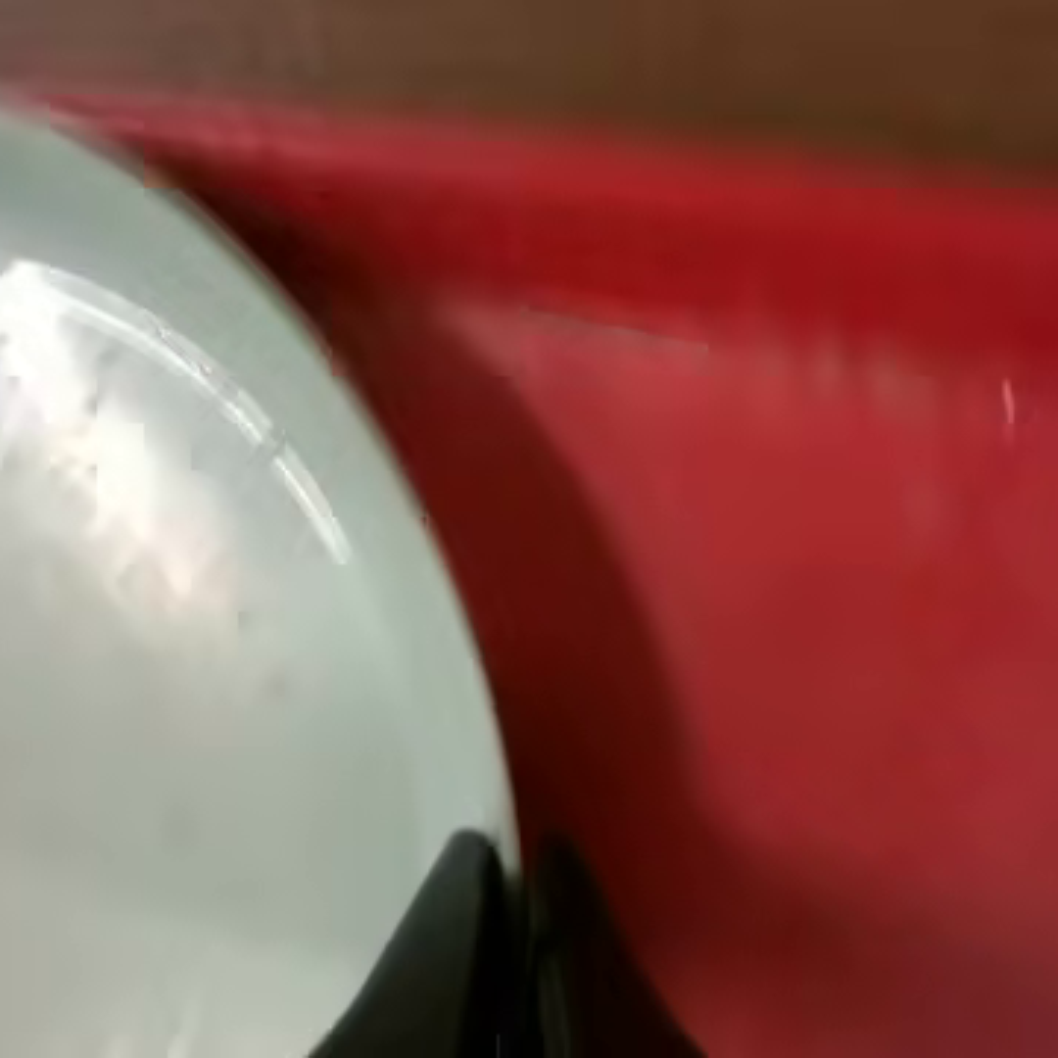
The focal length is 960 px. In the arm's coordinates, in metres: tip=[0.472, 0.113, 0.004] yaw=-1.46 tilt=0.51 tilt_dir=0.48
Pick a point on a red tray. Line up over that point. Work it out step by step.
Red tray: at (991, 589)
Where the gripper would land: (530, 843)
Offset right in the picture ≈ 0.048 m
Offset up in the picture ≈ 0.029 m
Picture right, in the arm's axes = (cos(yaw), sin(yaw)) = (cos(-1.46), sin(-1.46)) = (0.111, -0.994)
Picture up, in the arm's axes = (-sin(yaw), cos(yaw)) = (0.994, 0.111)
Move = offset right * picture right + offset up * picture up = 0.048 * (0.111, -0.994) + 0.029 * (0.994, 0.111) = (0.034, -0.044) m
New position = tip + move = (0.472, 0.113) + (0.034, -0.044) = (0.506, 0.069) m
Distance to move = sqrt(0.034^2 + (-0.044)^2) = 0.056 m
Lined up to begin with (within 0.02 m)? 0.056 >= 0.02, so no
